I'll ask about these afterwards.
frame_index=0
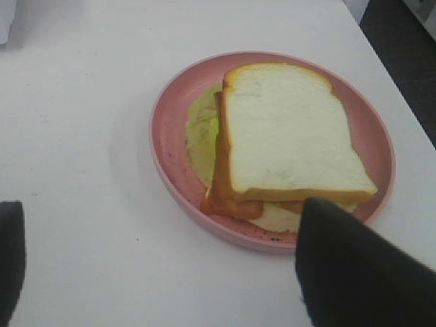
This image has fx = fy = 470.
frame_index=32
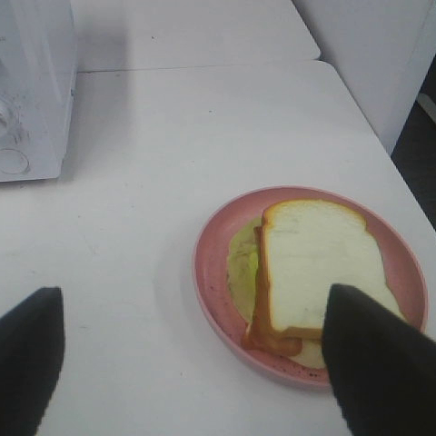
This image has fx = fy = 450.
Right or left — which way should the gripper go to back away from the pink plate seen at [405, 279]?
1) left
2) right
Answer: 1
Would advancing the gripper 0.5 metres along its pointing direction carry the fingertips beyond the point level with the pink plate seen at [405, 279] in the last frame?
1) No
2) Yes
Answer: 2
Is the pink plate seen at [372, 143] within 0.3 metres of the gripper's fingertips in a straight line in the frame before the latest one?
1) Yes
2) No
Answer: 2
